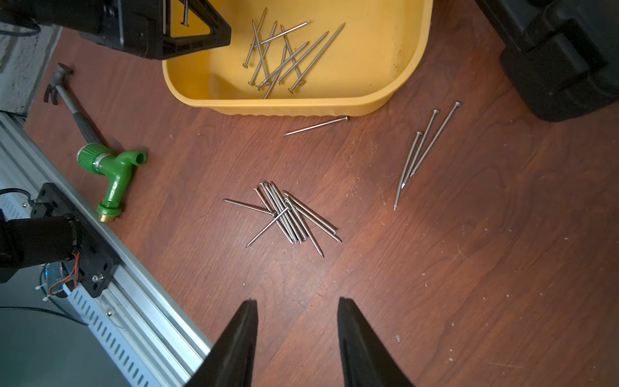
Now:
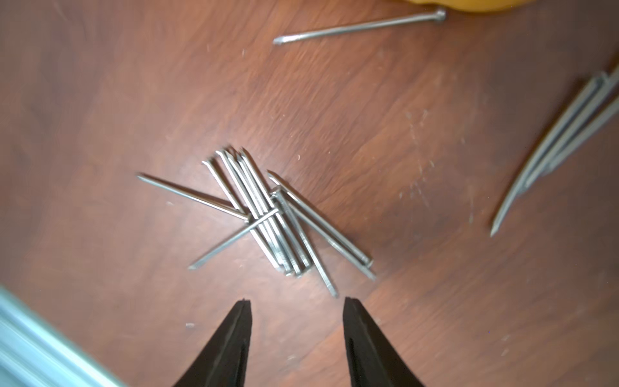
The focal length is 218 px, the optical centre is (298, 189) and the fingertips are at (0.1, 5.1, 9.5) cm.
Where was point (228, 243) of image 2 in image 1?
[265, 230]
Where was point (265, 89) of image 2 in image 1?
[280, 154]
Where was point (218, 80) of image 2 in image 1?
[260, 153]
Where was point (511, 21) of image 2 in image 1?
[377, 116]
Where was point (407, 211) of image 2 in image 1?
[351, 203]
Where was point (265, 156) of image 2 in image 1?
[281, 184]
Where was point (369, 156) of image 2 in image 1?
[329, 178]
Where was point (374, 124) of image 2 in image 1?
[329, 163]
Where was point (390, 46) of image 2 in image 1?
[330, 131]
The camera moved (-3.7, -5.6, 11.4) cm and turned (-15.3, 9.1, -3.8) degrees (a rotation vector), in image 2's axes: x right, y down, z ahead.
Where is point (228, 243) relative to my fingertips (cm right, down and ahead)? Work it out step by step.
Match in image 1: (265, 230)
Lens distortion: small
Without the rotation = (265, 230) rotated by (15.3, -9.1, 3.8) degrees = (228, 168)
Shift in y = 168 - 243 = -75 px
Pixels from centre = 168 - 189 = -21 px
Depth = (focal length · move down - pixels from centre · move ahead) / shift = (218 · (-5.6) - (-21) · 11.4) / (-75) = (-1220.8 - (-239.4)) / (-75) = -981.4 / (-75) = 13.1 cm
Right of the camera ≈ -4.2 cm
Down from the camera ≈ 3.0 cm
From the fingertips = (right, down, depth) - fingertips = (-4.2, 3.0, 13.1) - (0.1, 5.1, 9.5) = (-4.3, -2.1, 3.6) cm
Would closing now pinch that exact spot? no
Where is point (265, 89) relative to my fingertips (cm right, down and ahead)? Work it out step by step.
Match in image 1: (280, 154)
Lens distortion: small
Without the rotation = (280, 154) rotated by (15.3, -9.1, 3.8) degrees = (246, 86)
Shift in x = 246 - 265 = -19 px
Pixels from centre = 246 - 298 = -52 px
Depth = (focal length · move right - pixels from centre · move ahead) / shift = (218 · (-3.7) - (-52) · 11.4) / (-19) = (-806.6 - (-592.8)) / (-19) = -213.8 / (-19) = 11.3 cm
Right of the camera ≈ -1.7 cm
Down from the camera ≈ -4.8 cm
From the fingertips = (right, down, depth) - fingertips = (-1.7, -4.8, 11.3) - (0.1, 5.1, 9.5) = (-1.8, -9.9, 1.8) cm
Would closing now pinch that exact spot? no
